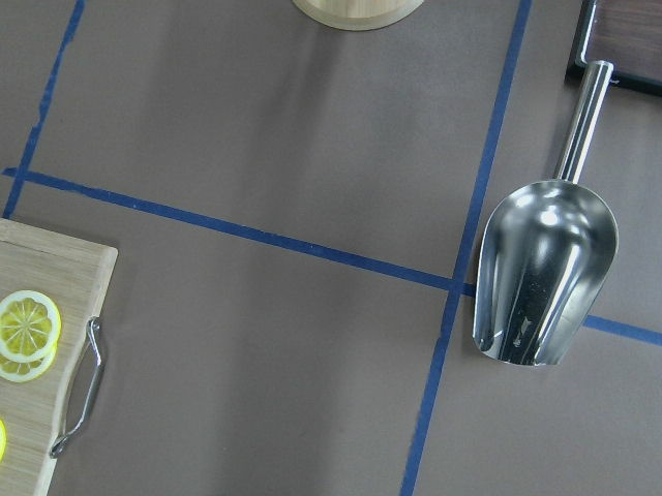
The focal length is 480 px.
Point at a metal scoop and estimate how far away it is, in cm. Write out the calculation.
Pixel: (544, 274)
Endpoints: (510, 193), (618, 237)
Apparent size = sqrt((618 - 510)^2 + (237 - 193)^2) = 117 px
Real size: about 8.5 cm
Distance = focal length * real size / apparent size = 480 * 8.5 / 117 = 34.9 cm
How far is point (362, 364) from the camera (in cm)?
39.7
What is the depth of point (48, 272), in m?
0.407
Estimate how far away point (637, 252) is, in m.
0.394
